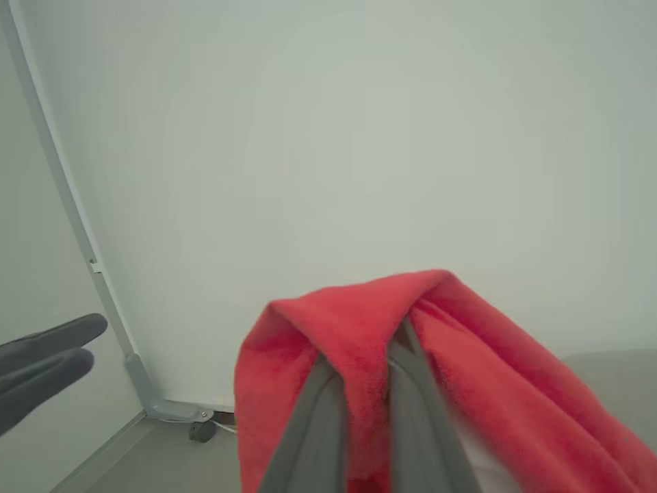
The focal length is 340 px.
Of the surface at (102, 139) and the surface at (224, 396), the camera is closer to the surface at (102, 139).
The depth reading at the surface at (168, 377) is 97.5 cm.
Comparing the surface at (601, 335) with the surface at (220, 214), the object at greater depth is the surface at (220, 214).
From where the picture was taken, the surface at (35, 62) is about 78.2 cm away.
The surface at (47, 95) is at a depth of 79.7 cm.
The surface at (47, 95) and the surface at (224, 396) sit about 81.7 cm from each other.
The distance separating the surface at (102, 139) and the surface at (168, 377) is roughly 63.2 cm.
